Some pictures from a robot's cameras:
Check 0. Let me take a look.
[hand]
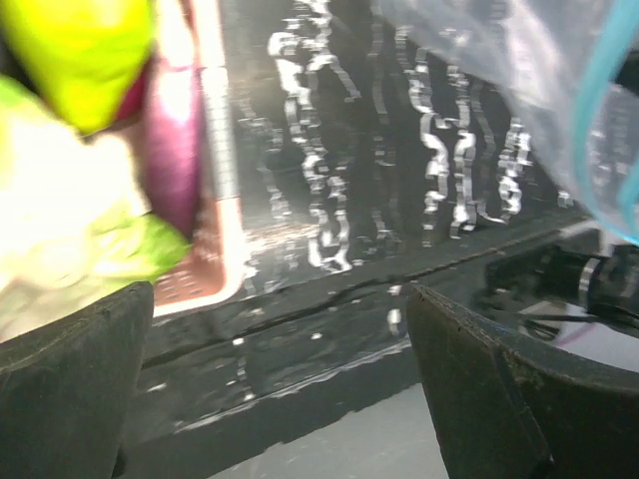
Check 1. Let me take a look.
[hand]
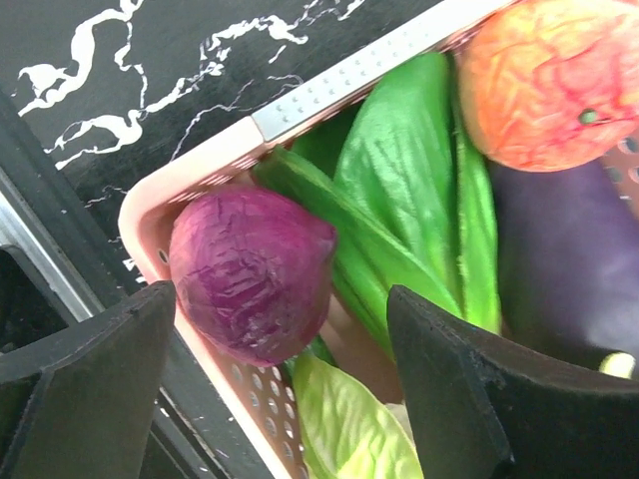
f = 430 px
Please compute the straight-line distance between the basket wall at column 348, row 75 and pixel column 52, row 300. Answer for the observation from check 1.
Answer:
I'd say 8.3 inches.
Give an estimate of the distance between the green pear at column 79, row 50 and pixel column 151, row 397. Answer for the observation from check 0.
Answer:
About 10.6 inches, straight-line.
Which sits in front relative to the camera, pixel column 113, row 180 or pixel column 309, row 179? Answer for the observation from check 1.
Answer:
Pixel column 309, row 179 is in front.
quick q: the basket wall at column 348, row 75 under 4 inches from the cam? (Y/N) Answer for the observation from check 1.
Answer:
N
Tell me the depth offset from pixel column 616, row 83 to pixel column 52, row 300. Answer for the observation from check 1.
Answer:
3.6 inches behind.
